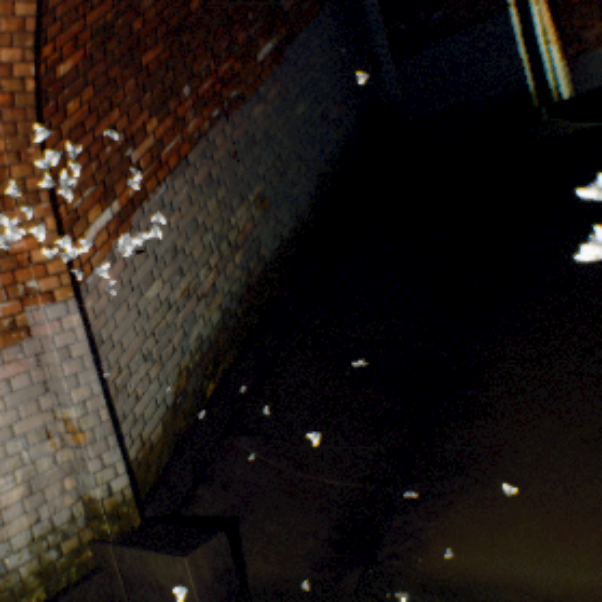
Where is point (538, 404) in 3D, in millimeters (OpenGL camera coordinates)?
(1392, -644, -4650)

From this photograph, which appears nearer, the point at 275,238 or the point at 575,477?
the point at 575,477

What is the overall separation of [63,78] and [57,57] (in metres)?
0.15

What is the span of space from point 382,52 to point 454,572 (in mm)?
5801

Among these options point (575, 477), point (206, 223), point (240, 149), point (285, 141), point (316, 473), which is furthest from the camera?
point (285, 141)

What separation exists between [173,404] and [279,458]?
87cm

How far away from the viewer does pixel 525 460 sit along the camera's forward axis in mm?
4341

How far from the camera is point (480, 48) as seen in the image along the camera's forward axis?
12082 mm

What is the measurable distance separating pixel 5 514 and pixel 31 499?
193 mm

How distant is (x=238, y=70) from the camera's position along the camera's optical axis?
625 cm

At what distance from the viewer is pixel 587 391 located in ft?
14.9

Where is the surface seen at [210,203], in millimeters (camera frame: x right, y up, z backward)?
(-794, 808, -5729)

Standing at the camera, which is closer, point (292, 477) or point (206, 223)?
point (292, 477)

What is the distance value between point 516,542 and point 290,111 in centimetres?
442

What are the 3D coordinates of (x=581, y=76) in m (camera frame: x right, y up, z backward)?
(5.38, 4.50, -15.51)

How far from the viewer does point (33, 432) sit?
4.11m

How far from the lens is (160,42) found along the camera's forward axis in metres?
5.39

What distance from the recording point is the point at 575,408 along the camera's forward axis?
4.49m

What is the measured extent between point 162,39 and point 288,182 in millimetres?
1813

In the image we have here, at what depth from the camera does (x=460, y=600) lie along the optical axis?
12.4ft

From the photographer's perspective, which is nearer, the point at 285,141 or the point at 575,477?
the point at 575,477

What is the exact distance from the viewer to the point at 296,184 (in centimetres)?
673

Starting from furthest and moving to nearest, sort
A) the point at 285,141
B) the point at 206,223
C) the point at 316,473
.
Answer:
the point at 285,141, the point at 206,223, the point at 316,473
